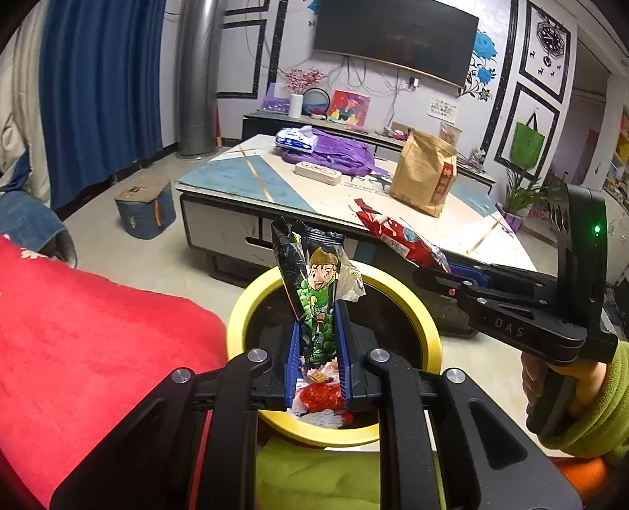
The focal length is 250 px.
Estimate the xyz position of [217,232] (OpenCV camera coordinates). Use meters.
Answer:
(-0.327, -0.074, 0.786)

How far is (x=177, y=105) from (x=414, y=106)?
2118 millimetres

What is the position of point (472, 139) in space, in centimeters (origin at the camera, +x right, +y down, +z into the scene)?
(133.0, -97.1, 160.2)

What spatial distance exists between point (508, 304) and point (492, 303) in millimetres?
12

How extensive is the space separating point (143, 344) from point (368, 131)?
1.869 m

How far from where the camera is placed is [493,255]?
640 millimetres

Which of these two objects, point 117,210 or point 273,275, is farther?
point 117,210

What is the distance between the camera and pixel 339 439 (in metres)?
0.185

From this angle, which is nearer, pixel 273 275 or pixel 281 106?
pixel 273 275

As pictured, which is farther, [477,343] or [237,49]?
[237,49]

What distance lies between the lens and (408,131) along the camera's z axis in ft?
5.703

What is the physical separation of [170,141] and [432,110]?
234.3cm

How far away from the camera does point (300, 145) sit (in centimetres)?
89.4

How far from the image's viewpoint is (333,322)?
0.365 feet

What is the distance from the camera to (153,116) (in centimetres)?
150.2

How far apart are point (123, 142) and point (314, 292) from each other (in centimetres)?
214.1

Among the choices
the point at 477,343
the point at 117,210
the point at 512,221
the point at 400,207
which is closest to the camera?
the point at 400,207

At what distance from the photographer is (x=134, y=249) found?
3.316 ft

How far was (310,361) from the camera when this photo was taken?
10.7cm

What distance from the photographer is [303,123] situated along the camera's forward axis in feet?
5.167

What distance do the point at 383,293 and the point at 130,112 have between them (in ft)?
7.038

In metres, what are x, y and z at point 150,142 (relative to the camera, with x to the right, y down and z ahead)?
(-1.403, -0.957, 1.610)

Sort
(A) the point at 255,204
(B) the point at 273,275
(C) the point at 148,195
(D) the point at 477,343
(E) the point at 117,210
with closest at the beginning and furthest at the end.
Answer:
(B) the point at 273,275 → (A) the point at 255,204 → (D) the point at 477,343 → (C) the point at 148,195 → (E) the point at 117,210
